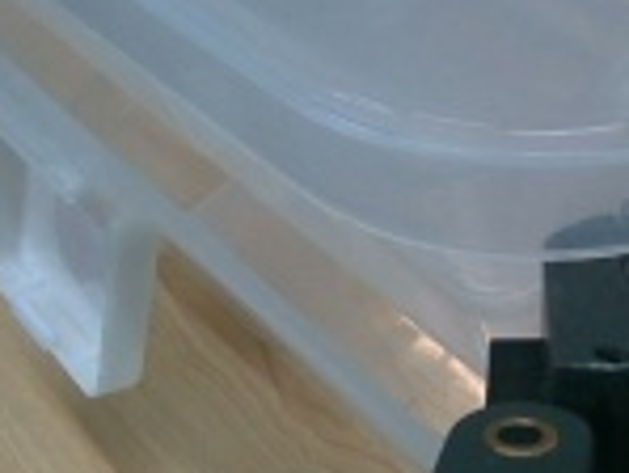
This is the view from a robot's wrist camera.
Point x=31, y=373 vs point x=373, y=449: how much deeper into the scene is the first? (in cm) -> It's 6.3 centimeters farther away.
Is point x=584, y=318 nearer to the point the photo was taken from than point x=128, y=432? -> yes
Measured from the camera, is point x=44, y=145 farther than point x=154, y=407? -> no
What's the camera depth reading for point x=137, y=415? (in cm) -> Roughly 28.7 centimeters from the viewpoint.
